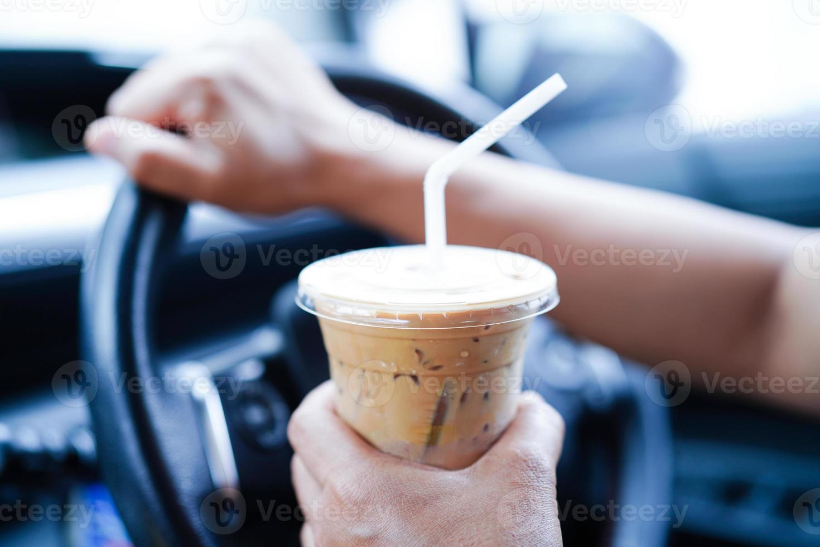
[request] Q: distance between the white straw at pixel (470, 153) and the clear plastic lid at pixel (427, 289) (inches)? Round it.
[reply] 2 in
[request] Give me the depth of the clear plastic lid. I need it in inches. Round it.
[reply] 14 in
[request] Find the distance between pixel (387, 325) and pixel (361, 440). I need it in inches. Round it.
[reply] 2 in
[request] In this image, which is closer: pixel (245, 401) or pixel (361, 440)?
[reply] pixel (361, 440)
